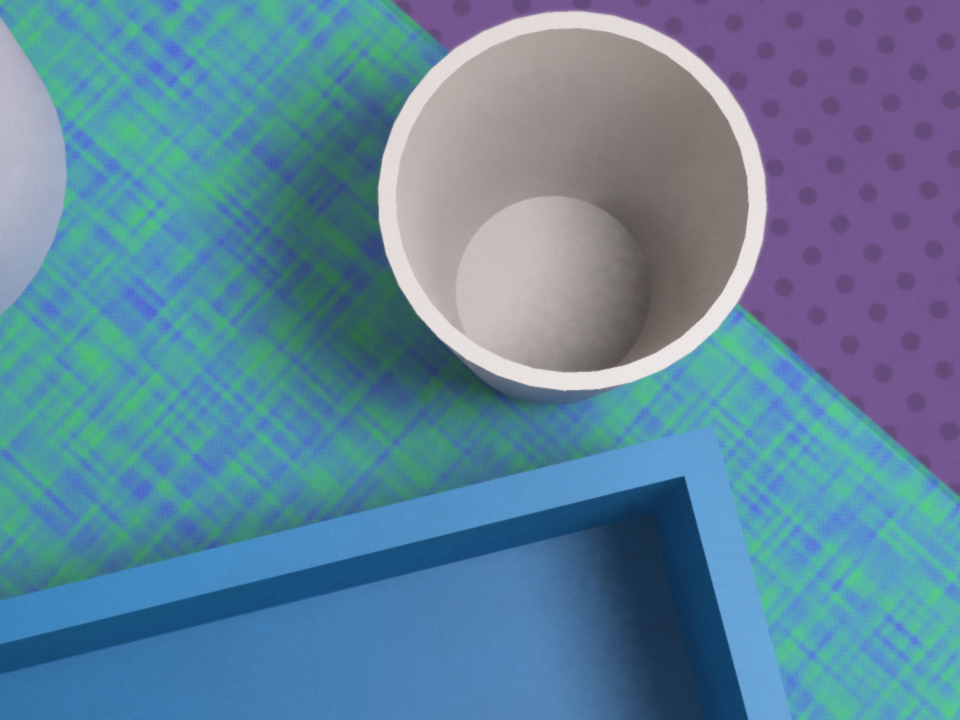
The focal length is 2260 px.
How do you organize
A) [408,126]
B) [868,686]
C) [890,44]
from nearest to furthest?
[408,126], [868,686], [890,44]

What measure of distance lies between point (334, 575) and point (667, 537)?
6.8 centimetres

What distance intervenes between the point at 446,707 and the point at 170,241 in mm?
113

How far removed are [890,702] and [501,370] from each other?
0.131 m

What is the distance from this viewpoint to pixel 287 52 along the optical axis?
480 mm

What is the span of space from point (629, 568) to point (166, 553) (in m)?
0.095

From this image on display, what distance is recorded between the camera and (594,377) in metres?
0.381

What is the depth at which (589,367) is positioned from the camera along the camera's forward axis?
46.5 cm

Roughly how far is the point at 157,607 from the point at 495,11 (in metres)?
0.911

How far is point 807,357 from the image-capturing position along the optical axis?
4.059 feet

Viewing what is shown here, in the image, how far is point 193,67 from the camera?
47.9 cm

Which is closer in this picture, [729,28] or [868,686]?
[868,686]

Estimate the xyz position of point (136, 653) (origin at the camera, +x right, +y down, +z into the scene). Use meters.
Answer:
(-0.069, 0.059, 0.457)

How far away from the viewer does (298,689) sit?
45.6 centimetres

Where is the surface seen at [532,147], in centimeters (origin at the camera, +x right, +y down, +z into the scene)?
(1.0, -4.2, 44.3)

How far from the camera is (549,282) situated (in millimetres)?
468

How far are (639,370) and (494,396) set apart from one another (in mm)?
91

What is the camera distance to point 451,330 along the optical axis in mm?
382

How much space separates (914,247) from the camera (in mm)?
1247

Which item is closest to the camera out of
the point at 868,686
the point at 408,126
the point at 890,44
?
the point at 408,126

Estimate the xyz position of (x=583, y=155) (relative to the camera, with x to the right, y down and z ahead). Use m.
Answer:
(0.020, -0.040, 0.447)
